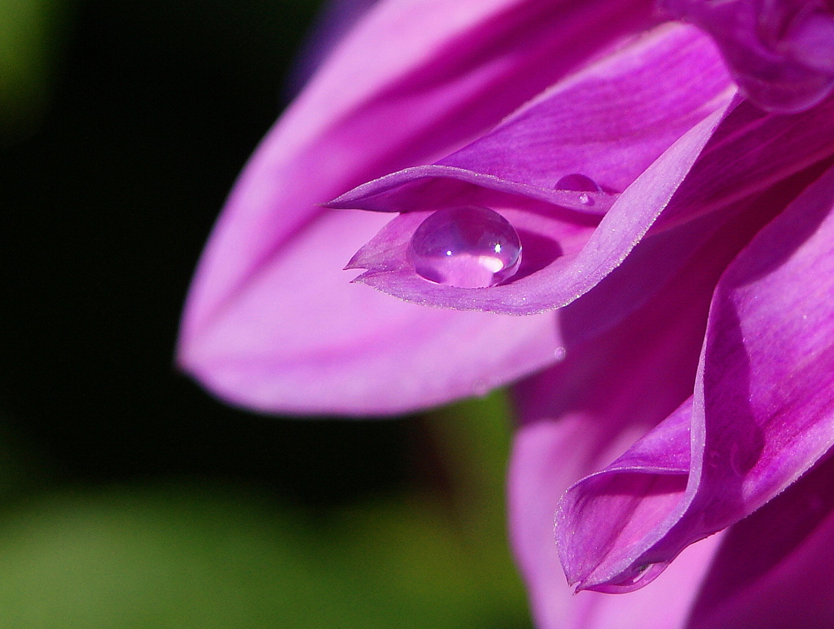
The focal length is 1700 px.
| the tiny water bead at (465,248) camera range | 68 millimetres |
| the curled petal at (552,146) real width | 7 millimetres |
